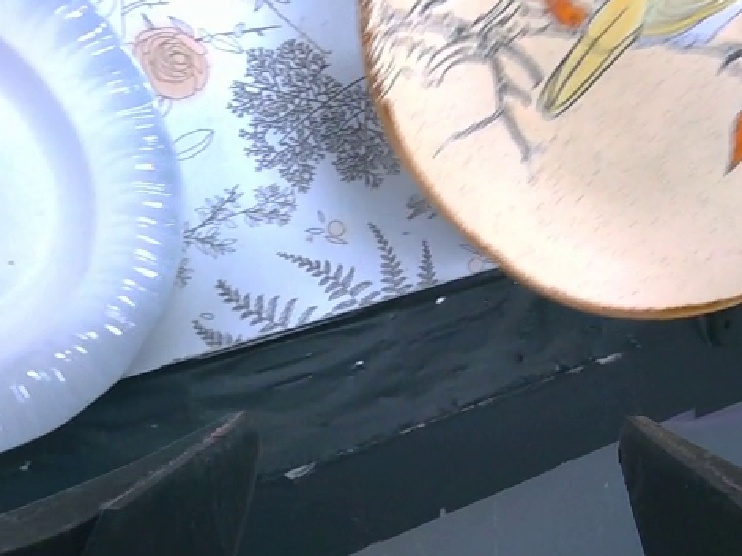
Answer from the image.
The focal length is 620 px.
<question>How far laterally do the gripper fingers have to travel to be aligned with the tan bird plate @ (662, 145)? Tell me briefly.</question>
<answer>For the tan bird plate @ (662, 145): 7.2 centimetres to the right.</answer>
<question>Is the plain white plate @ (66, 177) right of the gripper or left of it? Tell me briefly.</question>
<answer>My answer: left.</answer>
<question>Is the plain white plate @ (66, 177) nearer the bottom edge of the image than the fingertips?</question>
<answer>No.</answer>
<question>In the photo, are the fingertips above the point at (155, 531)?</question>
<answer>Yes.</answer>
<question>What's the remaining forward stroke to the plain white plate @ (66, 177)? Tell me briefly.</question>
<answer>10.6 centimetres ahead.</answer>
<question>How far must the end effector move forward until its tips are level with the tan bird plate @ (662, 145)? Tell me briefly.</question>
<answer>10.1 centimetres more.</answer>
